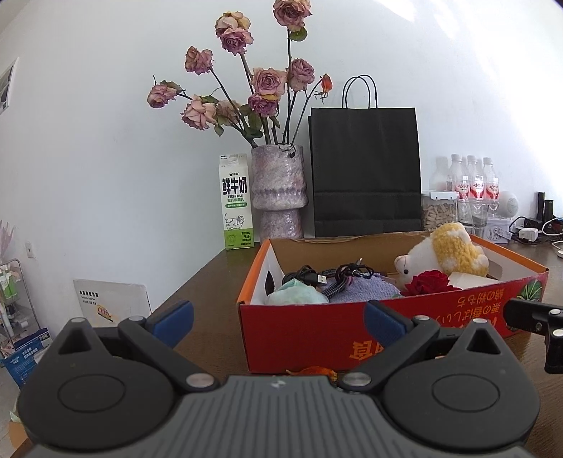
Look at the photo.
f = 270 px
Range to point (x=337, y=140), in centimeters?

about 58.0 cm

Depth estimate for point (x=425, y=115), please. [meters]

about 0.624 m

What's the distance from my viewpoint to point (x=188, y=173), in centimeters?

about 73.5 cm

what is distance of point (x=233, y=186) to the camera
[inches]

about 24.9 in

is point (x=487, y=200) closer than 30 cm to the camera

nope

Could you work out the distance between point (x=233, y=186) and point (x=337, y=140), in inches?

about 10.5 in

